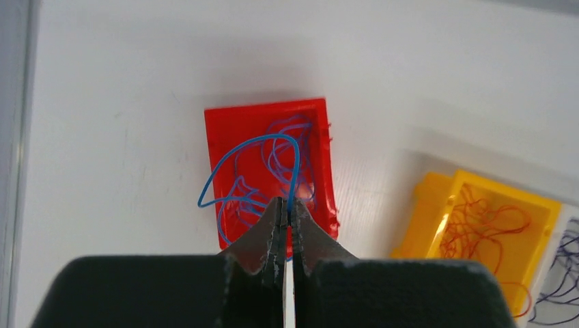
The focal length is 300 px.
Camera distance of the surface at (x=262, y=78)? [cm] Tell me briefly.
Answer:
Depth: 36.1 centimetres.
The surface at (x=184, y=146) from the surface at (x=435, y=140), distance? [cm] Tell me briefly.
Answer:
It comes to 31.8 centimetres.
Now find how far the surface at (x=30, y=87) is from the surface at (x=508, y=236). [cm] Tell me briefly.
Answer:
Best guess: 60.8 centimetres.
